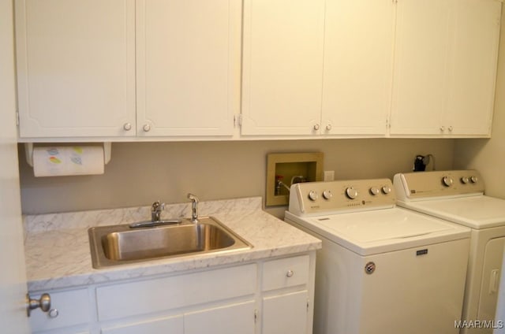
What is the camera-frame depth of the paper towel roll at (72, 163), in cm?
174.8
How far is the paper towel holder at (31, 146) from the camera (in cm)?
173.1
